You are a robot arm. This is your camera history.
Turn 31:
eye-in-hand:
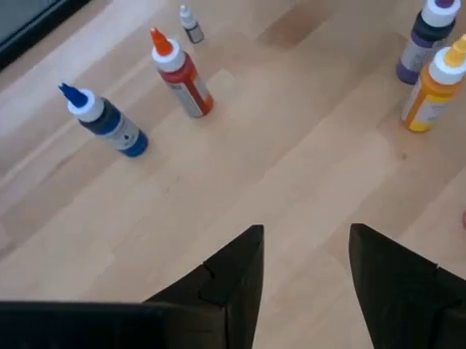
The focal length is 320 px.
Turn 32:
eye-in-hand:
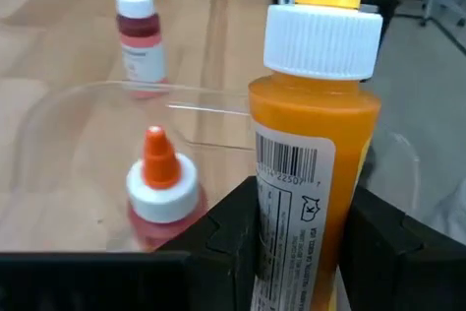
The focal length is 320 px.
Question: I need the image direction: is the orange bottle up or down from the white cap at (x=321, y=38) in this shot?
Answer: down

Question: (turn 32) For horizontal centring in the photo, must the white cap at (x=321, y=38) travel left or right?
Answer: left

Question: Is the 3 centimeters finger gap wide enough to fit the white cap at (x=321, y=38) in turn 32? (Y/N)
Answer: Y

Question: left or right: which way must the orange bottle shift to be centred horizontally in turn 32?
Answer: left

